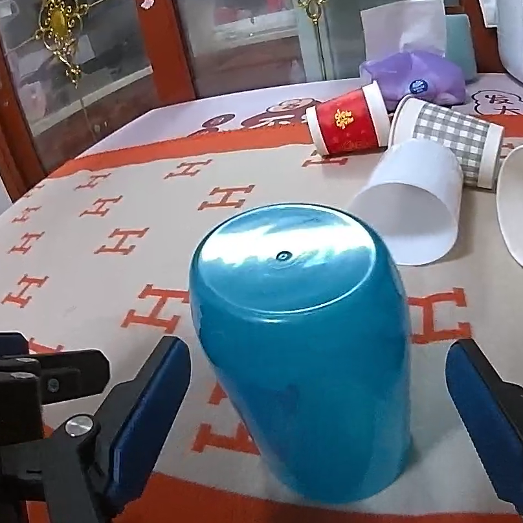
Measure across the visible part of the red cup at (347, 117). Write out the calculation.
True size ≈ 6.0 cm
Edge pixels: (340, 95), (358, 151)
Apparent size = √((358 − 340)² + (151 − 95)²) = 59 px
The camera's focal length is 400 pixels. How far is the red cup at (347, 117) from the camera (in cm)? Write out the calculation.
Depth = focal length × true size ÷ apparent size = 400 × 6.0 ÷ 59 = 40.7 cm
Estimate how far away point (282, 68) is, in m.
0.815
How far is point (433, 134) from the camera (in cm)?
29.7
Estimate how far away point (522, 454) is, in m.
0.065
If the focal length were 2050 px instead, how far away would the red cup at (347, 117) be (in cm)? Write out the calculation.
Depth = focal length × true size ÷ apparent size = 2050 × 6.0 ÷ 59 = 208.5 cm
